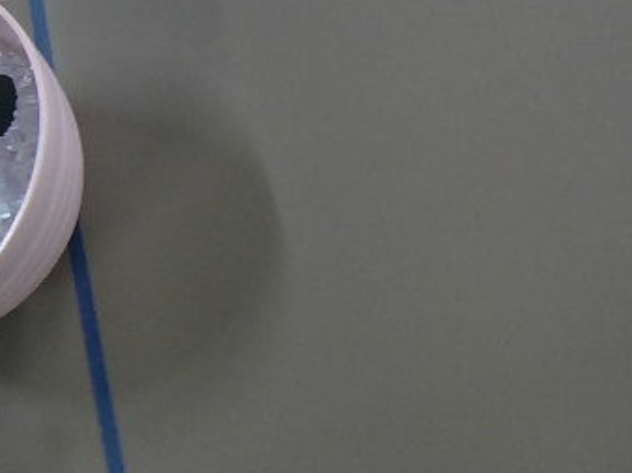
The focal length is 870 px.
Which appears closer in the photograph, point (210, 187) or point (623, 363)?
point (623, 363)

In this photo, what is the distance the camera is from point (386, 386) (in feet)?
1.421

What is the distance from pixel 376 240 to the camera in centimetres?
45.5

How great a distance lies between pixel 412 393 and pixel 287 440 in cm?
6.8

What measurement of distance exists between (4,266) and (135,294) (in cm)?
9.1

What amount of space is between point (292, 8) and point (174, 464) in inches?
10.33

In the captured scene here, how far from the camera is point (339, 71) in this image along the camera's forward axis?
1.602 feet

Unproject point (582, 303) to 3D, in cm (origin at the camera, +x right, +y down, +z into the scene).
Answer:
(13.0, 3.3, 41.6)

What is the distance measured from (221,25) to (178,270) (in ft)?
0.486

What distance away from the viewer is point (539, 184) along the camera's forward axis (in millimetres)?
439

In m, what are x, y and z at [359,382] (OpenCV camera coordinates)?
(0.022, 0.074, 0.437)

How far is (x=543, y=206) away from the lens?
0.435 meters

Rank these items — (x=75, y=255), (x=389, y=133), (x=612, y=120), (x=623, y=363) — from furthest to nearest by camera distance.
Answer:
(x=75, y=255) > (x=389, y=133) > (x=612, y=120) > (x=623, y=363)

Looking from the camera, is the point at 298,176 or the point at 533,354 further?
the point at 298,176

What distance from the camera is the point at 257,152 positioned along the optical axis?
0.489 m

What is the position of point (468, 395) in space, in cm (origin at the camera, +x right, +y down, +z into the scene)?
(7.5, 7.8, 42.0)

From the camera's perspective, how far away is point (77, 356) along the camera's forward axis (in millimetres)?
486

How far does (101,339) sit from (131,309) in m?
0.023

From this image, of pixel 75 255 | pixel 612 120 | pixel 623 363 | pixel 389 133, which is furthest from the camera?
pixel 75 255

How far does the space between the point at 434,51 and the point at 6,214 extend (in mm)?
240

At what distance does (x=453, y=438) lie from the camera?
417mm

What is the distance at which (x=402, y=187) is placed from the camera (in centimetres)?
45.9

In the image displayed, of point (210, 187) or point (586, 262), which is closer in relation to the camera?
point (586, 262)
